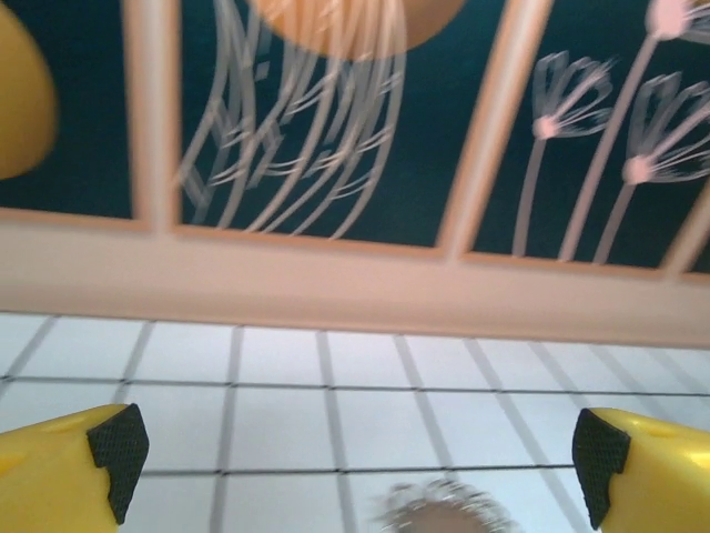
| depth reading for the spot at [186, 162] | 45.3 centimeters |
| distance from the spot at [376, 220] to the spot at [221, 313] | 22.0 centimeters |
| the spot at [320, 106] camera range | 44.8 centimeters |
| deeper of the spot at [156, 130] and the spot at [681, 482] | the spot at [156, 130] |
